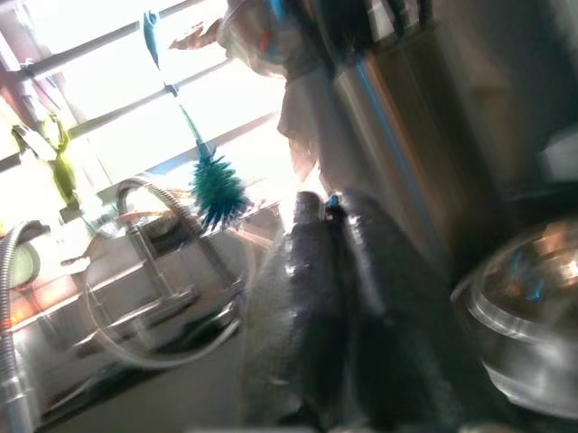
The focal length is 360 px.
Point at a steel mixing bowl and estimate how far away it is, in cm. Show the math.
Pixel: (517, 304)
Edge pixels: (515, 240), (515, 402)
Span in pixels = 402 - 240 = 162 px
True span: about 10.3 cm
Depth = focal length * true span / span in pixels = 360 * 10.3 / 162 = 22.9 cm
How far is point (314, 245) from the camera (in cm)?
6.7
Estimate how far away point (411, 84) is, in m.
0.310
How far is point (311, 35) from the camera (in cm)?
36.8
